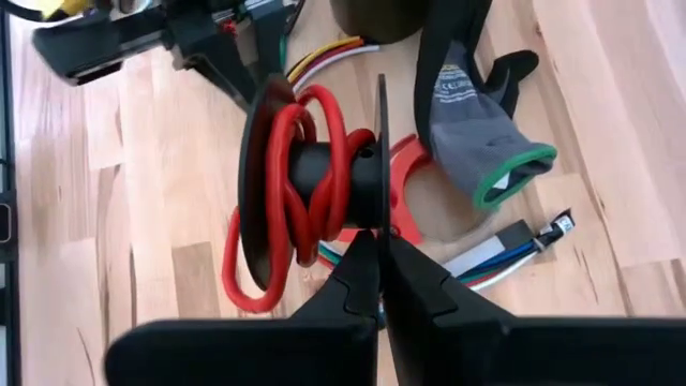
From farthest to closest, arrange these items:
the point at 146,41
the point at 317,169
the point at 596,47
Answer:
1. the point at 596,47
2. the point at 146,41
3. the point at 317,169

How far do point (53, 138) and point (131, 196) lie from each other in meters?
0.130

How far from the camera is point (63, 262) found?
0.371m

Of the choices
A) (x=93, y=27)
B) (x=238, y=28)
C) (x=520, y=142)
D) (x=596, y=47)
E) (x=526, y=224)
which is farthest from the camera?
(x=596, y=47)

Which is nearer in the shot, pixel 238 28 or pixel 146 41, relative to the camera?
pixel 146 41

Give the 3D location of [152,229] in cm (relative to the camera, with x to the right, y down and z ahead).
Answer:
(-19.6, 4.1, 35.8)

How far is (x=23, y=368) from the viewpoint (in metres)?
0.360

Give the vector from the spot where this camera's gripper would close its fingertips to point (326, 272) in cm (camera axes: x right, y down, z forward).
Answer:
(-2.5, 5.7, 21.1)

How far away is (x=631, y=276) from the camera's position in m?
0.279

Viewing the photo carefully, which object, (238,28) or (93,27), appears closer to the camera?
(93,27)

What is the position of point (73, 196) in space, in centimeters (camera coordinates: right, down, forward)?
(-29.7, 0.7, 38.0)

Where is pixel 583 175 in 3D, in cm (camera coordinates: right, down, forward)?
(20.8, -1.3, 29.6)

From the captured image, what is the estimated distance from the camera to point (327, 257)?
313 millimetres

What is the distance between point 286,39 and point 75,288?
34.5 cm

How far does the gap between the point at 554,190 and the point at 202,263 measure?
334 mm

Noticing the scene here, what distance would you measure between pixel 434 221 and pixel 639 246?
164 millimetres

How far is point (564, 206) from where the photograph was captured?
0.295 metres

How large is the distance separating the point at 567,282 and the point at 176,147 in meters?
0.391

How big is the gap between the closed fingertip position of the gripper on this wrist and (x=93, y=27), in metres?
0.168

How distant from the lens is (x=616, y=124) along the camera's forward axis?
297 mm

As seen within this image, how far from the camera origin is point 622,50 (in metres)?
0.304

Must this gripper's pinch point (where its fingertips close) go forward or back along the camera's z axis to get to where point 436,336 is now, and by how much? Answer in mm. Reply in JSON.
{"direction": "back", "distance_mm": 53}

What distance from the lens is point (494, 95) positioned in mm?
289

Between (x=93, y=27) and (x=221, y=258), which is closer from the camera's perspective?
(x=93, y=27)

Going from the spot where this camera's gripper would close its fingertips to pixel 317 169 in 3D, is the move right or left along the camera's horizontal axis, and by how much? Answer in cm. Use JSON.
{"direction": "left", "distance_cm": 1.8}

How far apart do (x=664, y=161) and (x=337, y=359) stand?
370mm

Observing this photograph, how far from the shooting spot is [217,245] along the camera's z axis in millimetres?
343
